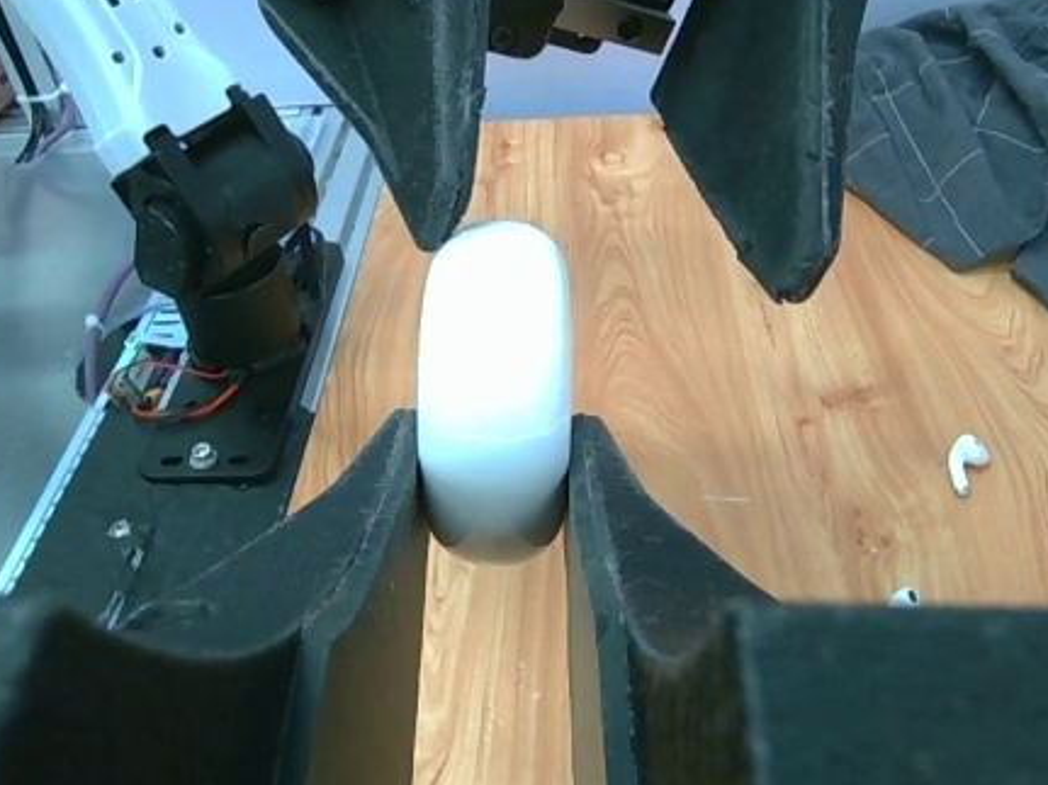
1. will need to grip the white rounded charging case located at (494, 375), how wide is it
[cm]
About 1.9cm.
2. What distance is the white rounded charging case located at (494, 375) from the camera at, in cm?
About 11.6cm.
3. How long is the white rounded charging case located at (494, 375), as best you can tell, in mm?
About 45mm.
